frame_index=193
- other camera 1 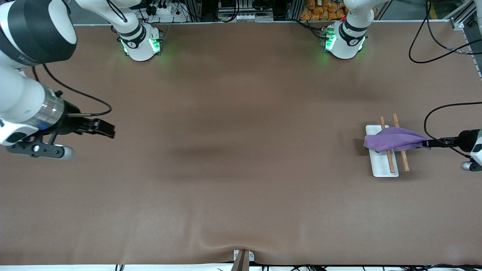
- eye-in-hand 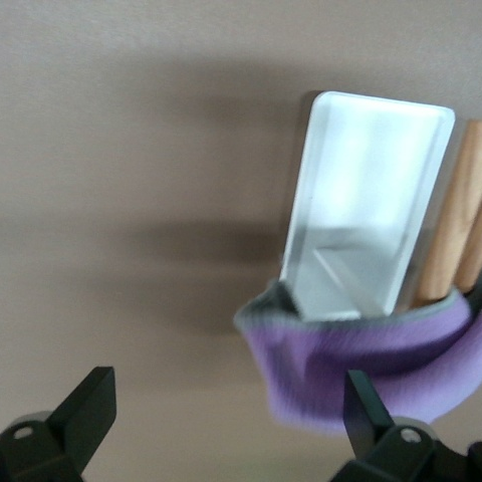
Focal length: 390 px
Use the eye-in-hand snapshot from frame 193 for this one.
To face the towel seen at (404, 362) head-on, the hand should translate 3.2 inches right and 0.2 inches up.
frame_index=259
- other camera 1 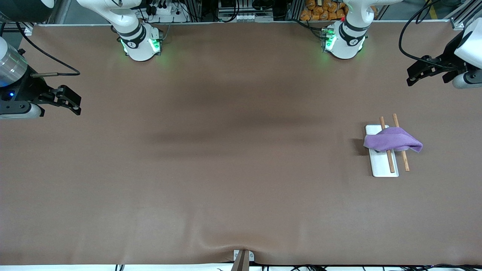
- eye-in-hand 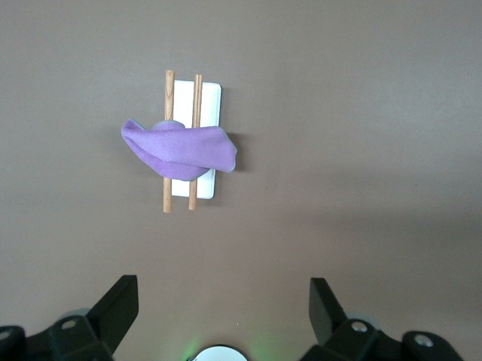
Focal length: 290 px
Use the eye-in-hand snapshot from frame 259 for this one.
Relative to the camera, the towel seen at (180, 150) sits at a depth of 19.0 inches.
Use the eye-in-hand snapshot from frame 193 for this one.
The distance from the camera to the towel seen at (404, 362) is 7.3 inches.
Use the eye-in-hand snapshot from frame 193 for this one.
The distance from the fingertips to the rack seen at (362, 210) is 7.4 inches.
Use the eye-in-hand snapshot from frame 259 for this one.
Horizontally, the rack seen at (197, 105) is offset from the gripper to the left.
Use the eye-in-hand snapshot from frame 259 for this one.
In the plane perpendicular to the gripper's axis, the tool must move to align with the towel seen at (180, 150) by 3.7 inches left and 3.5 inches up.
